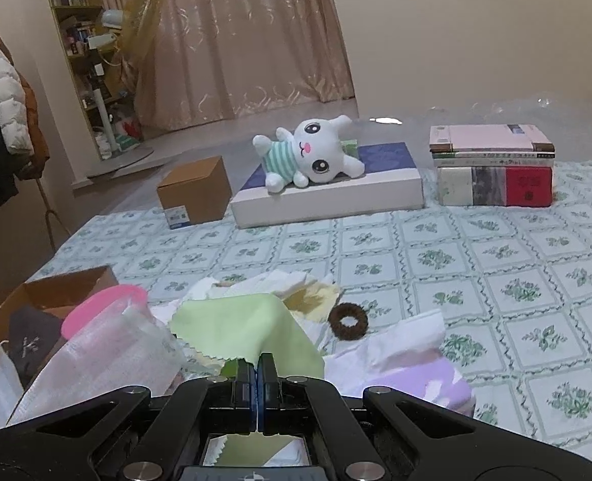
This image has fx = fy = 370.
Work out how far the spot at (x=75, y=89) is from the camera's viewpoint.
179 centimeters
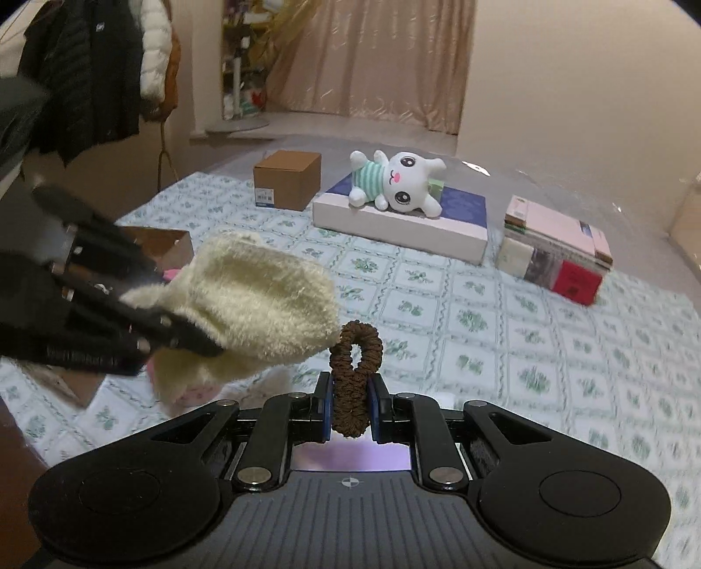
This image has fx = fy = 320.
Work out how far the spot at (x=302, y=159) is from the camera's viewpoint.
76 centimeters
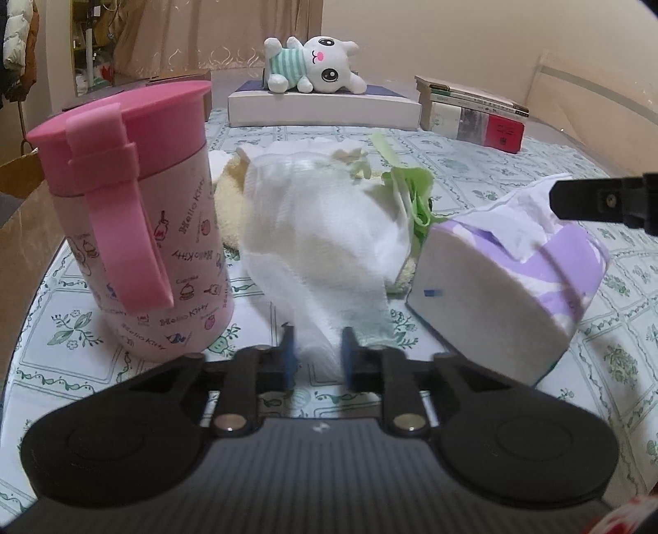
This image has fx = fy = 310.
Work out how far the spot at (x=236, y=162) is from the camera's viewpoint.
26 centimeters
